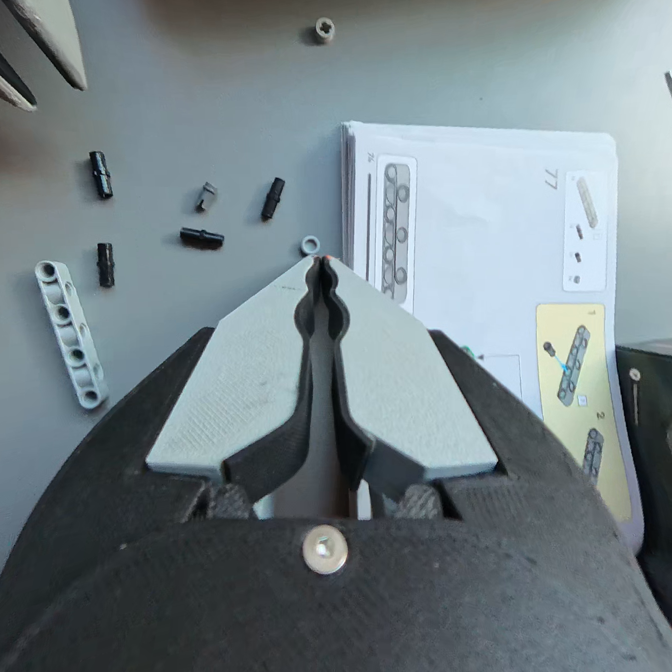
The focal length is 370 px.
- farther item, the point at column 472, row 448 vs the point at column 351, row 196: The point at column 351, row 196.
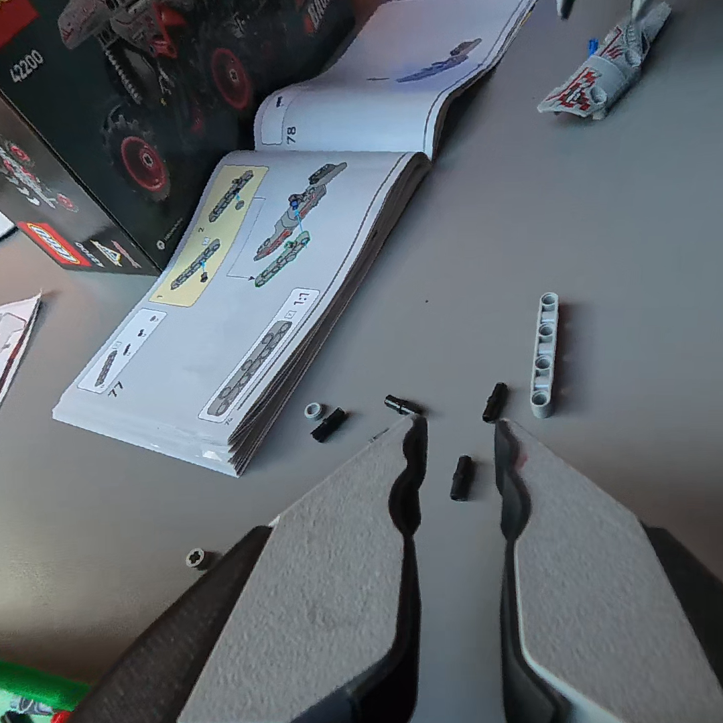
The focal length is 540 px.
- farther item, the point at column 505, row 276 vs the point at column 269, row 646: The point at column 505, row 276.
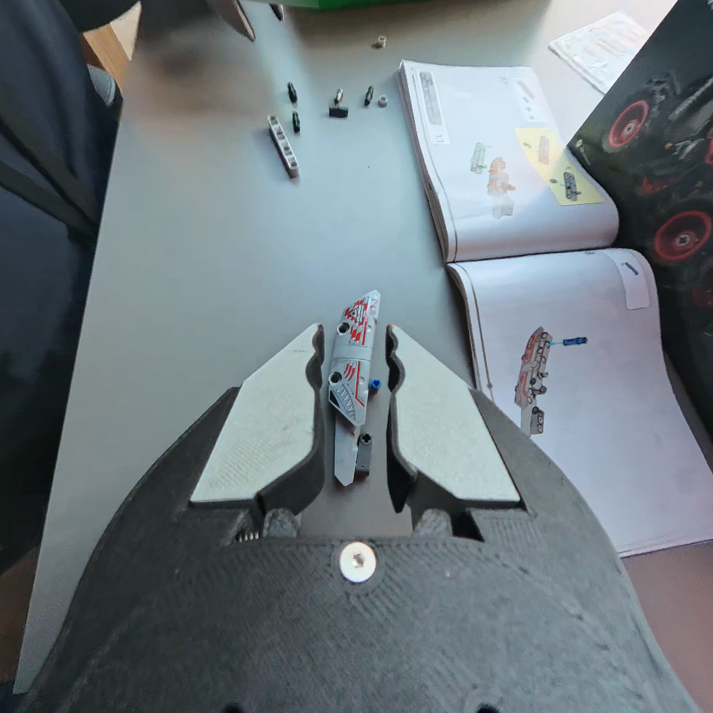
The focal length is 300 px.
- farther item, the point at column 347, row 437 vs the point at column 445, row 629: The point at column 347, row 437.
